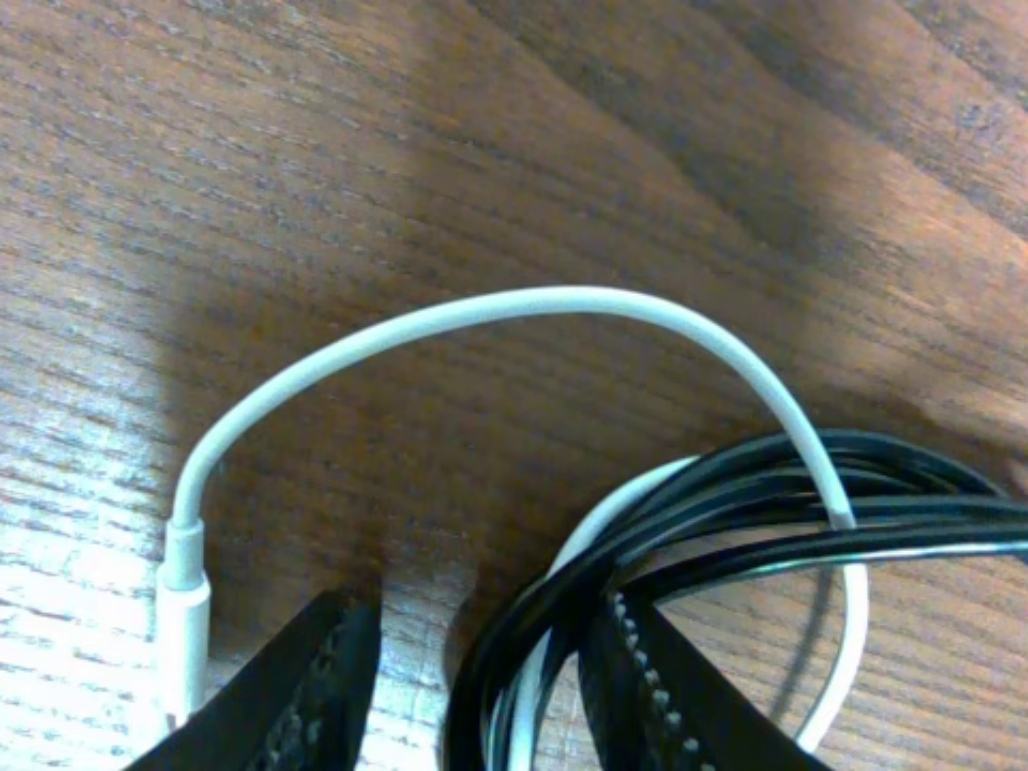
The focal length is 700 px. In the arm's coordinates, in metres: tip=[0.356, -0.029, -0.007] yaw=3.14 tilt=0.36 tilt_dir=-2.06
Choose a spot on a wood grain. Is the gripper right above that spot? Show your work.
Wood grain: at (129, 191)
Going straight down, the gripper lands at: (467, 612)
Error right in the image ≈ -0.043 m
Error up in the image ≈ 0.058 m
Image right, in the arm's axes = (cos(yaw), sin(yaw)) = (cos(3.14), sin(3.14)) = (-1.000, 0.002)
Image up, in the arm's axes = (-sin(yaw), cos(yaw)) = (-0.002, -1.000)
Move = error right × image right + error up × image up = -0.043 × (-1.000, 0.002) + 0.058 × (-0.002, -1.000) = (0.043, -0.058) m
New position = tip + move = (0.356, -0.029) + (0.043, -0.058) = (0.399, -0.087) m
Length of the move = √(0.043² + (-0.058)²) = 0.072 m
Lined up (within 0.02 m)? 0.072 ≥ 0.02, so no
